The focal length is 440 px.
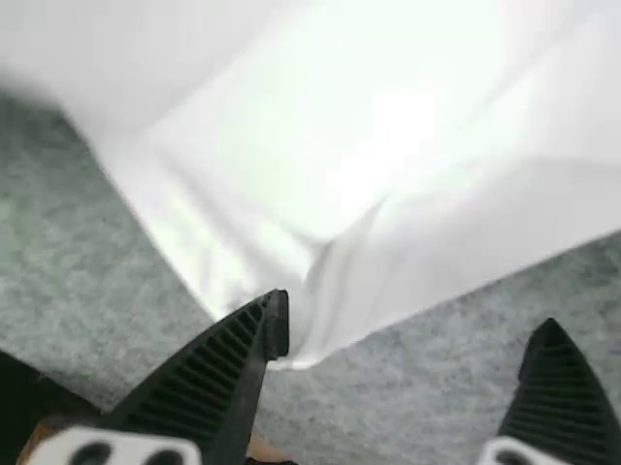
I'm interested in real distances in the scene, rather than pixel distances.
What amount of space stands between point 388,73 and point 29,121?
0.094 meters

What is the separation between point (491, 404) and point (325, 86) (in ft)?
0.487

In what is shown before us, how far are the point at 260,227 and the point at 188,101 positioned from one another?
0.135ft

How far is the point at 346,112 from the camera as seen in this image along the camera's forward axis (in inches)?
4.18

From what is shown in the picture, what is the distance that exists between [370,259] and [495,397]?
3.59 inches

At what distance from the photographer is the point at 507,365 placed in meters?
0.163

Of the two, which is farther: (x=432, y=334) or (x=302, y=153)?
(x=432, y=334)

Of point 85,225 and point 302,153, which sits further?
point 85,225

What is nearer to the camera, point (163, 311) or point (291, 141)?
point (291, 141)

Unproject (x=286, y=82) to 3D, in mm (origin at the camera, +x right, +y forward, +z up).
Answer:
(-8, 103, 35)

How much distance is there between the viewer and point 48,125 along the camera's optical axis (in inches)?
4.55

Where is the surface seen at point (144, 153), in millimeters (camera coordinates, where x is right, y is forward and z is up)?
(-48, 118, 21)

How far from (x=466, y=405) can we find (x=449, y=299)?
0.066 metres

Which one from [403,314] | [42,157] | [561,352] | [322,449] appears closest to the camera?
[561,352]

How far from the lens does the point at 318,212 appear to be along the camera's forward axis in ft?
0.414

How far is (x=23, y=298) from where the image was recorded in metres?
0.163

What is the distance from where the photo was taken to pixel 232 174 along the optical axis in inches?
4.74

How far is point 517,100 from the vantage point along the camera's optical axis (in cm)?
10.1

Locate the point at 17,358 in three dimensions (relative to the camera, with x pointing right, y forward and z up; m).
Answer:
(-0.132, 0.191, -0.055)

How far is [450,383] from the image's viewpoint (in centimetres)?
17.4

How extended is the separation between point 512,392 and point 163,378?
142 mm

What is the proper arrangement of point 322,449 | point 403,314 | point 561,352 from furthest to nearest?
1. point 322,449
2. point 403,314
3. point 561,352

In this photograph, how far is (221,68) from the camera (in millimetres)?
102
